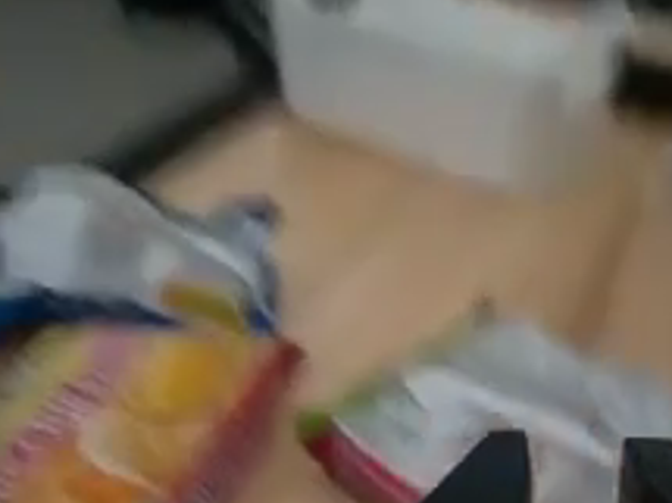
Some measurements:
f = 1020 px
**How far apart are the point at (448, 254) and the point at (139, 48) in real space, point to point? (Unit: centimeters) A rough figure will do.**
267cm

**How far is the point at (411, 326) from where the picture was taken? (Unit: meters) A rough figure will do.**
0.47m

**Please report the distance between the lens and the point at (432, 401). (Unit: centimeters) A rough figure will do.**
38cm

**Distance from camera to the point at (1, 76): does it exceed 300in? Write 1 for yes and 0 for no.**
0

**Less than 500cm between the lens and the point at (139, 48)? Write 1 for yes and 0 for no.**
1

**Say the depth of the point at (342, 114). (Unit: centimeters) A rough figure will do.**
63cm

